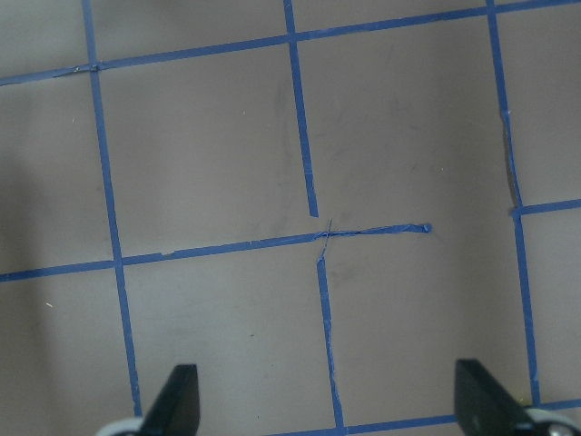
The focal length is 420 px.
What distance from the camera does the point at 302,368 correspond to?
0.514 meters

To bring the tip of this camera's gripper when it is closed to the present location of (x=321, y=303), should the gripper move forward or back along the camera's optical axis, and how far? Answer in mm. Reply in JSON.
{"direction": "forward", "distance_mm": 350}

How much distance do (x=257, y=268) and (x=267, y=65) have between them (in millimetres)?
243

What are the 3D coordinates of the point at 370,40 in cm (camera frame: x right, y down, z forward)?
(9.4, -21.2, 49.9)

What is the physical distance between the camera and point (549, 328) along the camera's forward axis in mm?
503

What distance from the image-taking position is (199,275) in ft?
1.685

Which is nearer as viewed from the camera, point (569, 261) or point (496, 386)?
point (496, 386)

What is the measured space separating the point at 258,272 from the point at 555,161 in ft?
1.237

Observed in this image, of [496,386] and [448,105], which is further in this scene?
[448,105]

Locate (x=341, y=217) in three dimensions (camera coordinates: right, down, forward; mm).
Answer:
(60, -3, 507)

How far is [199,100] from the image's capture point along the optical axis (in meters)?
0.507

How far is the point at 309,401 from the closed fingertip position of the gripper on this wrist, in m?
0.391

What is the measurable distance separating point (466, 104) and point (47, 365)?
0.601m

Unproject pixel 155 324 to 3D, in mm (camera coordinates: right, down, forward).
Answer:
(-167, 129, 517)

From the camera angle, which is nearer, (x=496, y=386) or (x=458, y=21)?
(x=496, y=386)

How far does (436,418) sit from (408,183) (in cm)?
28.7

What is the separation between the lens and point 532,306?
503 millimetres

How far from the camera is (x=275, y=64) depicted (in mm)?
503

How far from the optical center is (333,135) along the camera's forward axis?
1.653 feet

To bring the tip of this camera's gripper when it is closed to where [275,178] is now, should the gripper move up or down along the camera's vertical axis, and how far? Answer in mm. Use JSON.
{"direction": "up", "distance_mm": 107}

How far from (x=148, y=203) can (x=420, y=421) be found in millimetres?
423

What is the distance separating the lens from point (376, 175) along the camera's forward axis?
50.4 centimetres

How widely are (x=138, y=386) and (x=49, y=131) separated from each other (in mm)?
331

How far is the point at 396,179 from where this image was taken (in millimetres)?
504

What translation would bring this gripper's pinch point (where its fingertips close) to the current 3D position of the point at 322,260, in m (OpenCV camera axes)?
(0.025, -0.009, 0.349)
